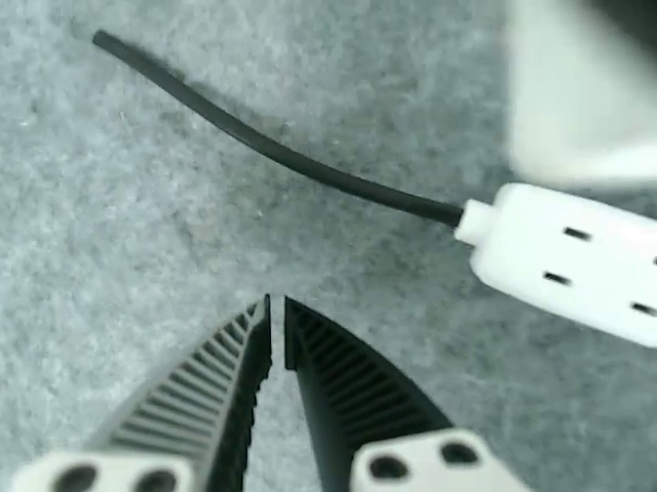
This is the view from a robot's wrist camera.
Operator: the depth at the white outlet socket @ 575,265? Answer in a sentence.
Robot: The estimated depth of the white outlet socket @ 575,265 from the camera is 0.115 m.
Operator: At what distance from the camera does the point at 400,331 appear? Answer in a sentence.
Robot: The camera is separated from the point at 400,331 by 0.146 m.
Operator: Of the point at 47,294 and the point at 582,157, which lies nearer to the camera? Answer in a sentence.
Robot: From the camera's viewpoint, the closer of the point at 47,294 and the point at 582,157 is the point at 582,157.
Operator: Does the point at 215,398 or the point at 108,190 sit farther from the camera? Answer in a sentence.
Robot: Of the two, the point at 215,398 and the point at 108,190, the farther is the point at 108,190.
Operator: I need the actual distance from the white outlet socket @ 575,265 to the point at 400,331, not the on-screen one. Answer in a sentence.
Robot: The real-world distance between the white outlet socket @ 575,265 and the point at 400,331 is approximately 0.054 m.
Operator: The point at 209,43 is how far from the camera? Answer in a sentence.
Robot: Looking through the camera, the point at 209,43 is about 0.152 m away.
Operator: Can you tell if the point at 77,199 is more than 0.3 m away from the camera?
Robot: no
